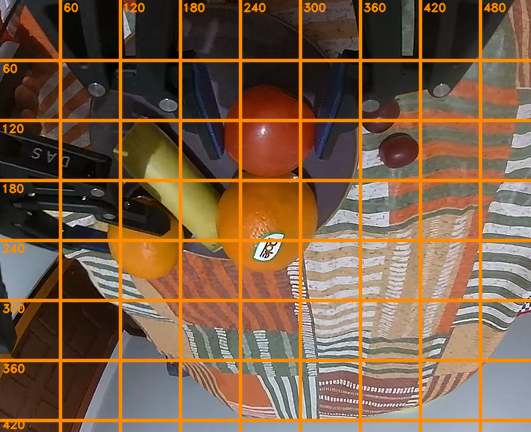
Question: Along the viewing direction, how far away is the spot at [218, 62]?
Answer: About 12.9 cm from the camera.

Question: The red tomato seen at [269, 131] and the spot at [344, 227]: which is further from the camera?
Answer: The more distant is the spot at [344, 227].

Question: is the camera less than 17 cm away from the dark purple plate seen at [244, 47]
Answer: yes

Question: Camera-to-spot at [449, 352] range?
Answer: Roughly 24.9 cm.

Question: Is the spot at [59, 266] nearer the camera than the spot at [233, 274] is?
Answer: no

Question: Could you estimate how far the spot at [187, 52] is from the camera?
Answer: The camera is 6.3 cm from the spot at [187, 52].

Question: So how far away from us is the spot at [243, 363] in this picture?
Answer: Roughly 35.9 cm from the viewpoint.

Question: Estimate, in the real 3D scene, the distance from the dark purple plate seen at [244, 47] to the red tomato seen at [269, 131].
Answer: 6.2 cm or so.

